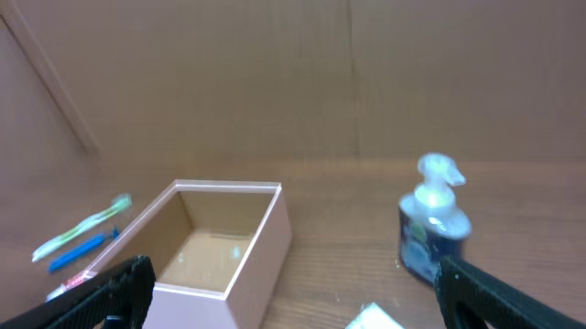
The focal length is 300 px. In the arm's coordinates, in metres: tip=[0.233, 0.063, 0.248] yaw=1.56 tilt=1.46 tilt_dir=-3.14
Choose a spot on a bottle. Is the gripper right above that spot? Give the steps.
Bottle: pixel (436, 228)
Spot straight below the gripper: below the picture
Offset right in the picture ≈ 0.132 m
Offset up in the picture ≈ 0.176 m
Picture right, in the arm's axes = (cos(yaw), sin(yaw)) = (cos(1.56), sin(1.56)) = (0.011, 1.000)
Picture up, in the arm's axes = (-sin(yaw), cos(yaw)) = (-1.000, 0.011)
Move = offset right × picture right + offset up × picture up = 0.132 × (0.011, 1.000) + 0.176 × (-1.000, 0.011) = (-0.175, 0.134) m
Goal = tip + move = (0.233, 0.063) + (-0.175, 0.134) = (0.058, 0.197) m
Distance to move = √((-0.175)² + 0.134²) = 0.220 m
Lined up (within 0.02 m)? 0.220 ≥ 0.02, so no
